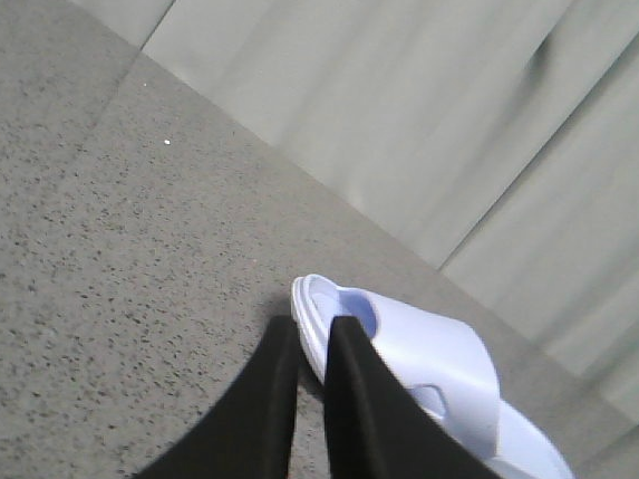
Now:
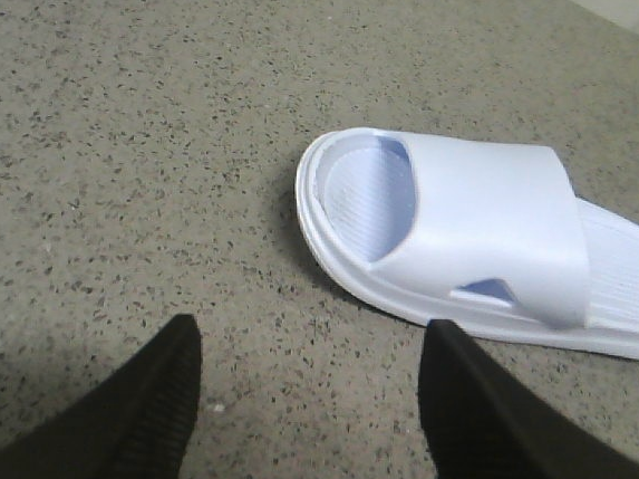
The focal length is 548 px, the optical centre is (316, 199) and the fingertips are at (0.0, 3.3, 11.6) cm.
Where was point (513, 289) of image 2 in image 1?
[445, 397]
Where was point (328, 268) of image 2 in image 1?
[314, 354]
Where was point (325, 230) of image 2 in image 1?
[316, 321]
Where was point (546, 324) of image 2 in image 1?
[468, 439]
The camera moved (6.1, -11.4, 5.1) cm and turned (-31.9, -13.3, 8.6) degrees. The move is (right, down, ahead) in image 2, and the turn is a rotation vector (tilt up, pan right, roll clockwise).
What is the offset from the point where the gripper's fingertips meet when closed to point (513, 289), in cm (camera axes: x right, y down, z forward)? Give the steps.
Match in image 1: (445, 397)
Lens distortion: small
Corrected for the turn = (445, 397) rotated by (31.9, 13.3, -8.6) degrees = (593, 52)
Parallax in y = 52 - 289 = -237 px
Pixels from centre = 52 - 199 = -147 px
Depth = (focal length * move down - pixels from centre * move ahead) / parallax = (548 * (-11.4) - (-147) * 5.1) / (-237) = (-6247.2 - (-749.7)) / (-237) = -5497.5 / (-237) = 23.2 cm
Right of the camera = (x - centre x) * depth / focal length = (513 - 316) * 23.2 / 548 = 8.3 cm
Down from the camera = (y - centre y) * depth / focal length = (289 - 199) * 23.2 / 548 = 3.8 cm
From the fingertips = (right, down, depth) - fingertips = (8.3, 3.8, 23.2) - (0.0, 3.3, 11.6) = (8.3, 0.5, 11.6) cm
Would the fingertips close on that exact spot? no
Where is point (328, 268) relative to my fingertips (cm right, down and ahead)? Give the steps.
Match in image 1: (314, 354)
Lens distortion: small
Corrected for the turn = (314, 354) rotated by (31.9, 13.3, -8.6) degrees = (447, 29)
Parallax in y = 29 - 268 = -239 px
Pixels from centre = 29 - 199 = -170 px
Depth = (focal length * move down - pixels from centre * move ahead) / parallax = (548 * (-11.4) - (-170) * 5.1) / (-239) = (-6247.2 - (-867)) / (-239) = -5380.2 / (-239) = 22.5 cm
Right of the camera = (x - centre x) * depth / focal length = (328 - 316) * 22.5 / 548 = 0.5 cm
Down from the camera = (y - centre y) * depth / focal length = (268 - 199) * 22.5 / 548 = 2.8 cm
From the fingertips = (right, down, depth) - fingertips = (0.5, 2.8, 22.5) - (0.0, 3.3, 11.6) = (0.5, -0.5, 10.9) cm
Would the fingertips close on that exact spot? no
